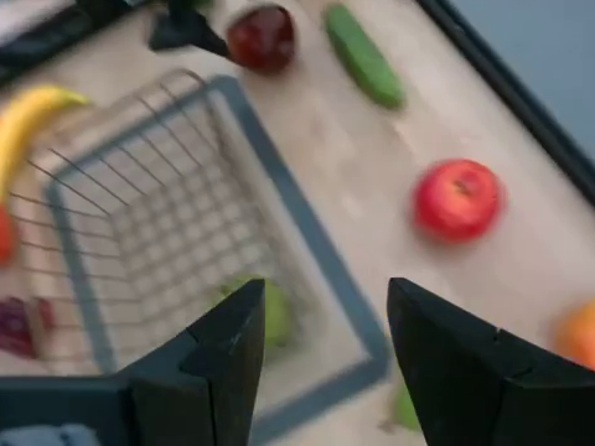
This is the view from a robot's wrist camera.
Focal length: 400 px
How far apart are the jaw tips and the red apple at (456, 197)? Round it. Answer: about 11 inches
